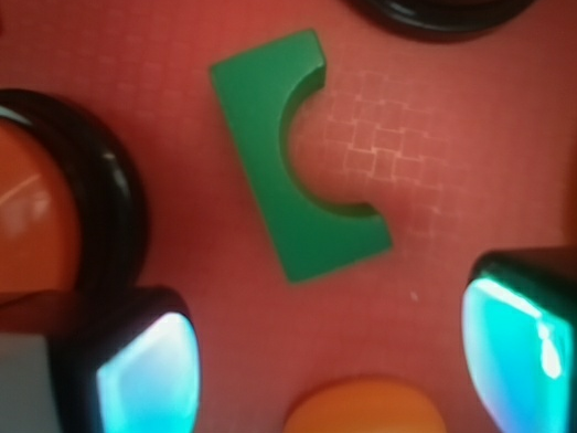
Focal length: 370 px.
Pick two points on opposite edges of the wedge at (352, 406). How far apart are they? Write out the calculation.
Physical size ≈ 5.0 cm
Edge pixels: (294, 406), (436, 406)
Size in pixels = 436 - 294 = 142 px
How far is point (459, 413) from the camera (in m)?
0.129
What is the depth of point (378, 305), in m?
0.126
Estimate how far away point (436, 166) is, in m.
0.126
